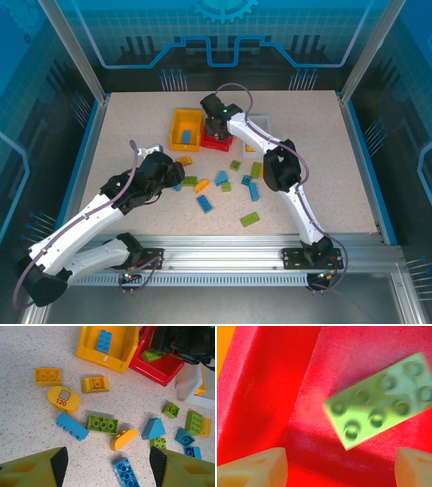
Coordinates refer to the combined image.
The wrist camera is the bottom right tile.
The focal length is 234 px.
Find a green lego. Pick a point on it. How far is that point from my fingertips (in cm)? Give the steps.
Where the fingertips would meet: at (341, 459), depth ≈ 9.3 cm
Green lego: at (384, 400), depth ≈ 13.2 cm
Forward = object depth - fingertip depth = 13.2 - 9.3 = 3.9 cm
Right of the fingertips ≈ 2.5 cm
Down from the fingertips ≈ -1.9 cm
Straight-line distance = sqrt(forward^2 + right^2 + down^2) = sqrt(3.9^2 + 2.5^2 + (-1.9)^2) = 5.0 cm
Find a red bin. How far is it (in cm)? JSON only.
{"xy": [295, 347], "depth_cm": 12.5}
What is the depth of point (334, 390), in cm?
15.5
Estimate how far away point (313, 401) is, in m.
0.157
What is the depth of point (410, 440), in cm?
14.8
